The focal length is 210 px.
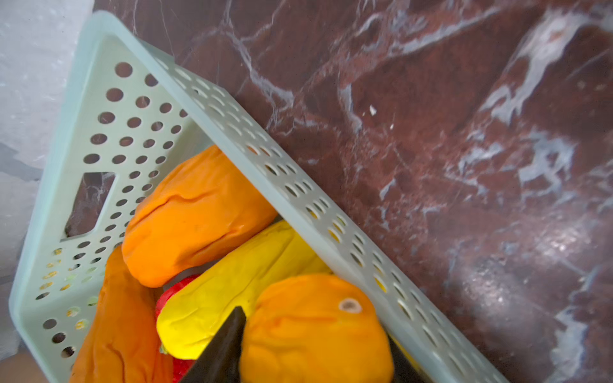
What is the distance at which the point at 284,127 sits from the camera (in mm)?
161

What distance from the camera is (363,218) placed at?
15.0 centimetres

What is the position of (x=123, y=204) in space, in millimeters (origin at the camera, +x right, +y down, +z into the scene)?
(-148, 9, 181)

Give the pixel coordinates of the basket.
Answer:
(231, 139)

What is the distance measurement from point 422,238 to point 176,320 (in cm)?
15.0

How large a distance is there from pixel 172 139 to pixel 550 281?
0.26 m

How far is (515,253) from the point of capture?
0.403ft

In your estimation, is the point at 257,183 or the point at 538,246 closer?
the point at 257,183

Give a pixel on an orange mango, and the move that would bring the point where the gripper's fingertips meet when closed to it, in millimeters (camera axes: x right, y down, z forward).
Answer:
[298,352], offset (-1, -10, -37)

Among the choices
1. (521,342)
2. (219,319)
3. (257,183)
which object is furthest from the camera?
(521,342)

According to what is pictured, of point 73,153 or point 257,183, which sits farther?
point 73,153

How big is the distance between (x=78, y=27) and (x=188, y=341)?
330mm

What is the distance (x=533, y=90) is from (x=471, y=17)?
4.8 centimetres

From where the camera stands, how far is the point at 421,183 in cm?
13.5

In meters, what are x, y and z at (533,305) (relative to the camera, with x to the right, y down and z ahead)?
(0.135, 0.060, 0.123)

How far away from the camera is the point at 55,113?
267 millimetres

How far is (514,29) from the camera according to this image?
0.11 metres

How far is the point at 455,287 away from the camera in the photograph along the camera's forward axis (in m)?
0.14

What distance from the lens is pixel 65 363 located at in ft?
0.63
